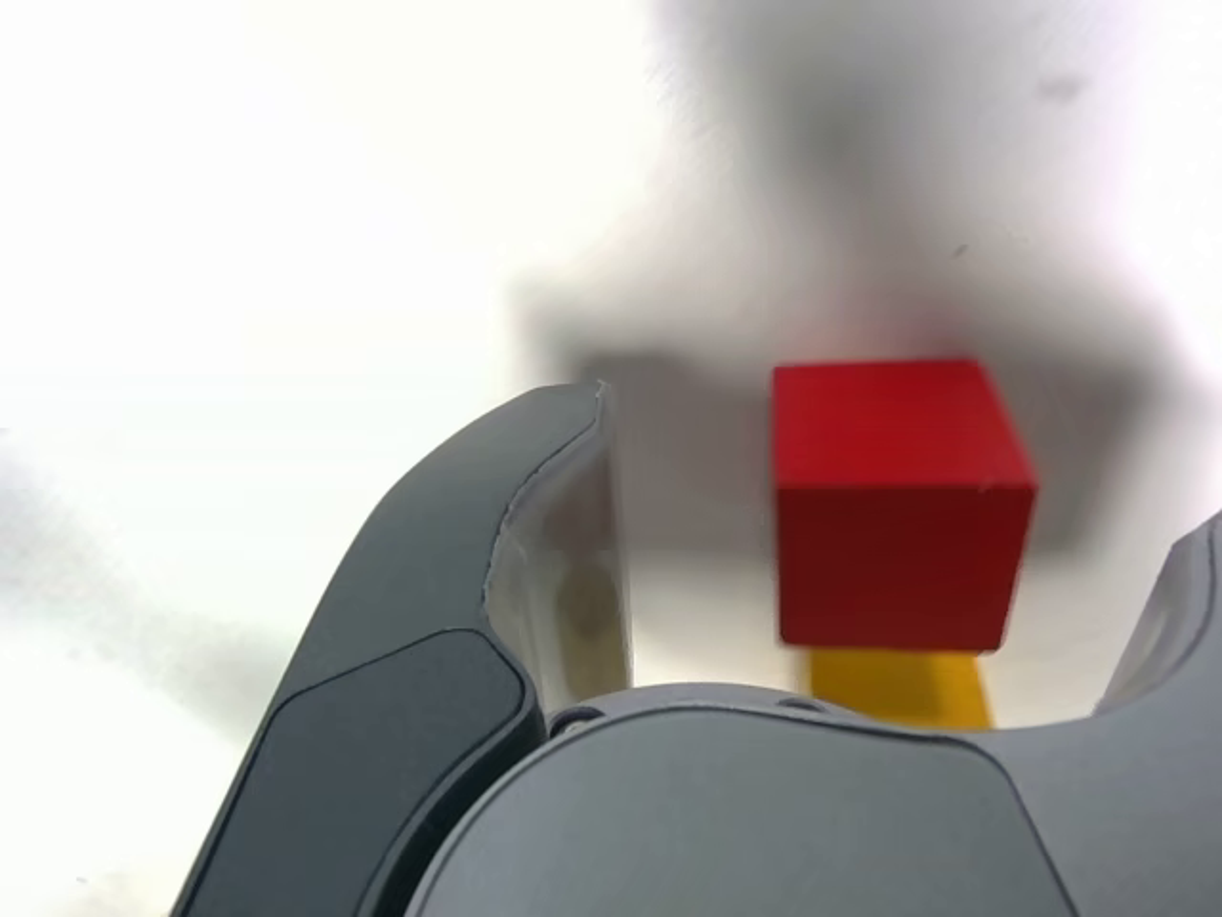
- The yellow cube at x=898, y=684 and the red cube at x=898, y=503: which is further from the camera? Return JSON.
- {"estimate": "yellow cube"}
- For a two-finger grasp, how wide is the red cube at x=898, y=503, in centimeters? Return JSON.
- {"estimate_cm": 3.9}
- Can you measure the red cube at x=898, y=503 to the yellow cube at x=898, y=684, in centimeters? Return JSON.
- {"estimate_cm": 7.7}
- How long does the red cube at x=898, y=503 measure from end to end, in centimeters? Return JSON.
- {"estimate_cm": 5.4}
